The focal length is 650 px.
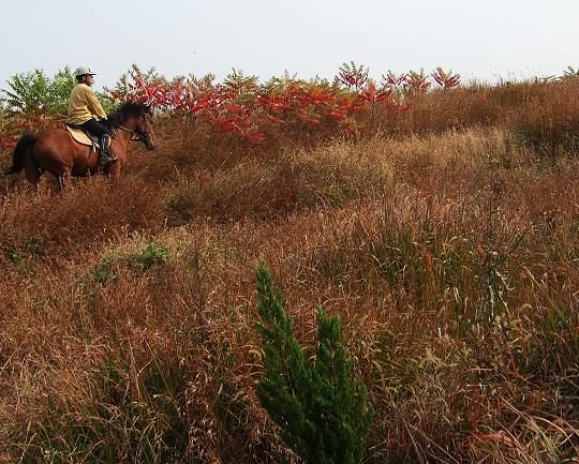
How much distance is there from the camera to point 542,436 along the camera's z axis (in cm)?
270

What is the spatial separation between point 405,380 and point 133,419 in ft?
4.30

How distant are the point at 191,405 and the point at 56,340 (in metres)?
1.40

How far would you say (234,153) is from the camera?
34.8 feet

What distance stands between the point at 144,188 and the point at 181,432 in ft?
18.1

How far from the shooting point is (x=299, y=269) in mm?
4339

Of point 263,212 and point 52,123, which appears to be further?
point 52,123

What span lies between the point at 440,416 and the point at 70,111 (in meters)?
8.15

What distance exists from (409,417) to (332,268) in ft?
5.30

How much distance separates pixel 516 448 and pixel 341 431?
77 centimetres

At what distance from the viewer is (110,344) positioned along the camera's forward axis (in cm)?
360

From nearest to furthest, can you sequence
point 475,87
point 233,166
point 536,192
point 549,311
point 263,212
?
point 549,311, point 536,192, point 263,212, point 233,166, point 475,87

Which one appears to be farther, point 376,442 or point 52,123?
point 52,123

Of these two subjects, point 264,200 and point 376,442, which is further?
point 264,200

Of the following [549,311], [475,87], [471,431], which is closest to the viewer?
[471,431]

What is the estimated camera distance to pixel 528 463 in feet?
8.30

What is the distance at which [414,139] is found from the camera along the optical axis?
10644 mm

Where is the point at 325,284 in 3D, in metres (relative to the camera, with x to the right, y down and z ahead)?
(0.23, 0.33, 4.14)

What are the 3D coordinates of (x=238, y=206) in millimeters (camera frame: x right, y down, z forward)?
(-624, -319, 7902)

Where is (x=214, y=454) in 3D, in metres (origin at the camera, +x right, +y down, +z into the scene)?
(-0.33, 0.99, 2.94)

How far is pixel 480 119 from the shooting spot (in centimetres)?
1291

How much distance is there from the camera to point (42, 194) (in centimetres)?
821

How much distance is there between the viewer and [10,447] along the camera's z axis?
3.23m
